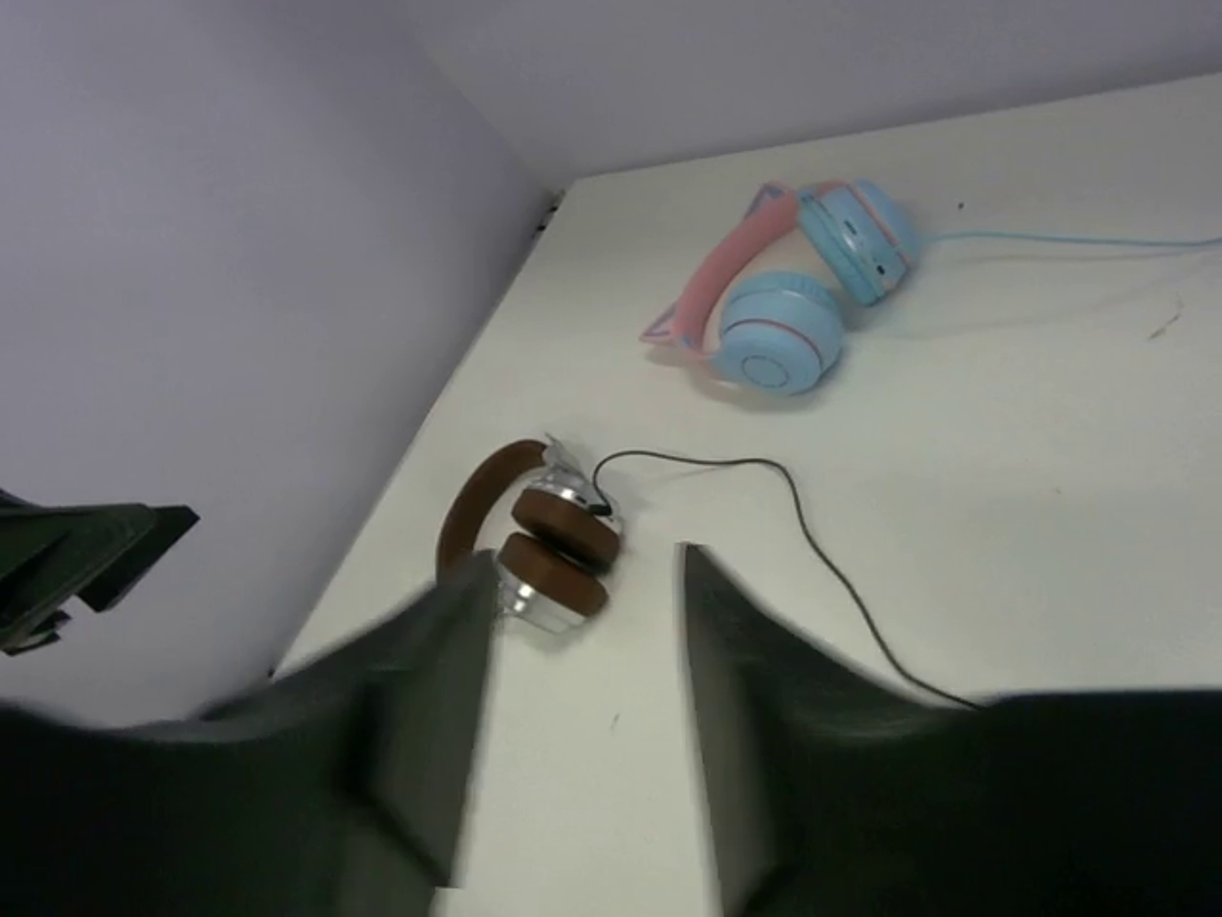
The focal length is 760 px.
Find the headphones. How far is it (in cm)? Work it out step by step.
Pixel: (783, 329)
Opposite edges: (718, 374), (872, 184)
Apparent size = √((872 − 718)² + (374 − 184)²) = 245 px
Actual size ≈ 15.4 cm
Distance from the camera = focal length × actual size / apparent size = 760 × 15.4 / 245 = 47.8 cm
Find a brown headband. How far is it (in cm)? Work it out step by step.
Pixel: (520, 457)
Opposite edges: (438, 554), (531, 440)
Apparent size = √((531 − 438)² + (554 − 440)²) = 147 px
Actual size ≈ 12.9 cm
Distance from the camera = focal length × actual size / apparent size = 760 × 12.9 / 147 = 66.7 cm
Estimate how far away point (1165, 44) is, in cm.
45.2
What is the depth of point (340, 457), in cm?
84.1
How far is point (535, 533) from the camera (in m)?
0.532
